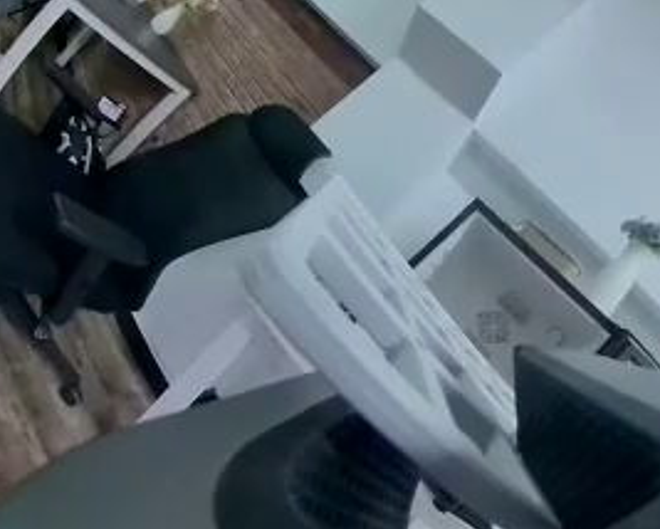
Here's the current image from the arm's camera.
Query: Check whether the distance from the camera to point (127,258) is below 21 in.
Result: No
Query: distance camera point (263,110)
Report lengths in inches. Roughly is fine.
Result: 46
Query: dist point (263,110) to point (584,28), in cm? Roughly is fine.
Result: 119
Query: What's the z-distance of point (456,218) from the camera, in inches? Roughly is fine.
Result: 29
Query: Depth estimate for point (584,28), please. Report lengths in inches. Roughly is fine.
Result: 37
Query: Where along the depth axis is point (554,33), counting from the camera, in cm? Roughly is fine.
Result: 84
